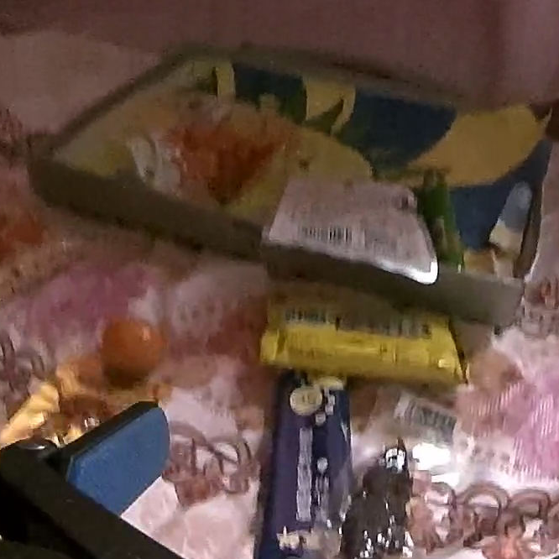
In a horizontally flipped copy of this photo, which side of the yellow packet seen at 359,341 would the orange ball be on: left or right?

right

If this image were projected onto a see-through screen, is the dark foil sweet on the right or left for viewers behind the screen?

left

If this photo were rotated 90 degrees clockwise, would the orange ball be below or above the dark foil sweet?

above

Rotating the picture 90 degrees counterclockwise, which would sit farther left, the orange ball or the dark foil sweet?

the orange ball

If the camera rolled a full turn around its lens axis, which side of the image would the shallow tray seen at 163,201 be on, left or right?

left

If a horizontal line sweeps up the photo from its bottom edge, which would it touch first, the dark foil sweet or the orange ball?

the dark foil sweet

